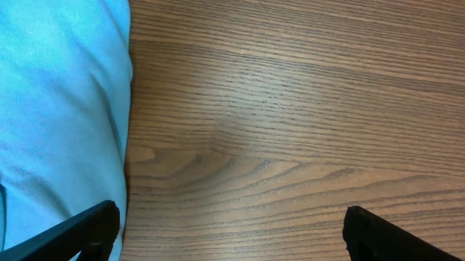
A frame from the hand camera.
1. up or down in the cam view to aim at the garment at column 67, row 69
up
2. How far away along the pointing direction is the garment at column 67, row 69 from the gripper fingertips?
10.1 centimeters
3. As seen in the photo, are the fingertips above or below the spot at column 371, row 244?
above
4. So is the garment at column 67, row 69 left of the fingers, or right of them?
left
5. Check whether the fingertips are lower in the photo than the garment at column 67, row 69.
yes
